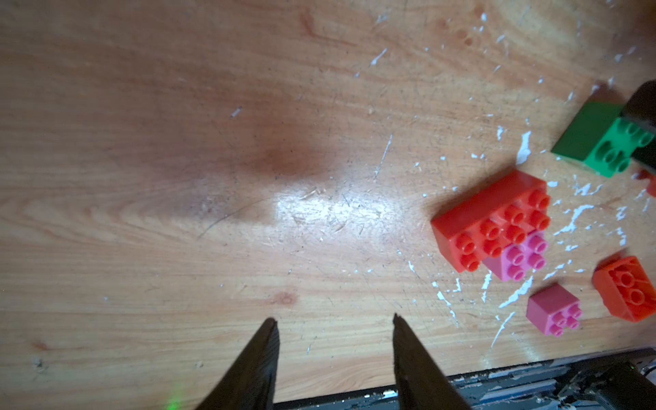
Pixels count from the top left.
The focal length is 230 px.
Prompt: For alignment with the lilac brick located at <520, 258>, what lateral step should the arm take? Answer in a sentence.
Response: To line the gripper up with the lilac brick located at <520, 258>, it needs to move 12.4 cm right.

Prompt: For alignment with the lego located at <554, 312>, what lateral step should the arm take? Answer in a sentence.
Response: To line the gripper up with the lego located at <554, 312>, it needs to move 19.5 cm right.

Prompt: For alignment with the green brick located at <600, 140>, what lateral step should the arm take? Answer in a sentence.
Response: To line the gripper up with the green brick located at <600, 140>, it needs to move 15.2 cm right.

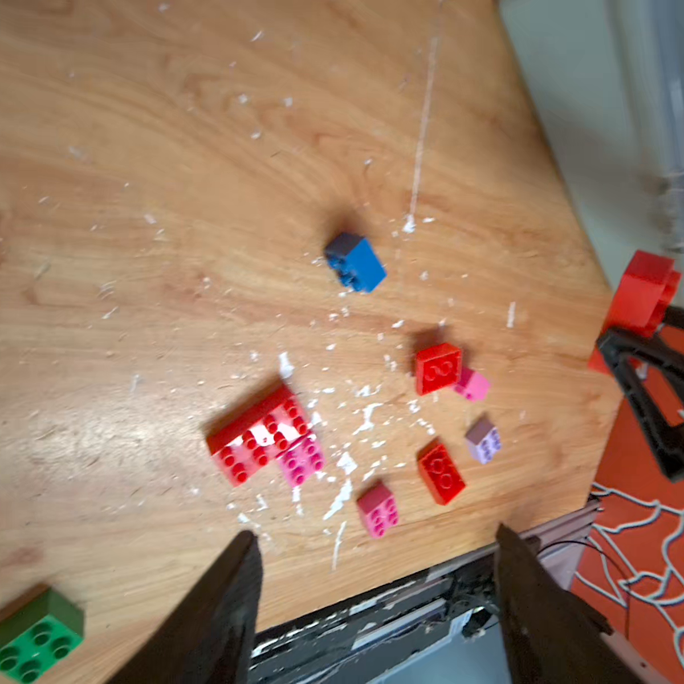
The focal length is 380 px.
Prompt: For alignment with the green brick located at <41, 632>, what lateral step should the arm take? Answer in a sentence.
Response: To line the gripper up with the green brick located at <41, 632>, it needs to move 18.1 cm left.

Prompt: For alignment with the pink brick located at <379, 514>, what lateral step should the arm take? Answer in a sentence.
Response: To line the gripper up with the pink brick located at <379, 514>, it needs to move 0.6 cm right.

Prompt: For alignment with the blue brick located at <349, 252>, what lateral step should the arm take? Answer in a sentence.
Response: To line the gripper up with the blue brick located at <349, 252>, it needs to move 1.5 cm left.

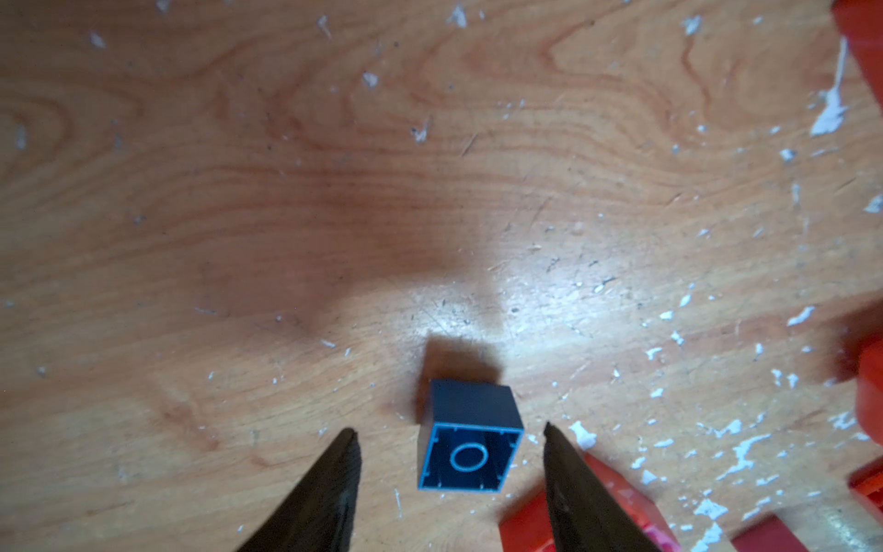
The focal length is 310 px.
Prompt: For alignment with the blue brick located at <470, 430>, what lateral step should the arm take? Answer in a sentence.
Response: To line the gripper up with the blue brick located at <470, 430>, it needs to move 0.9 cm right.

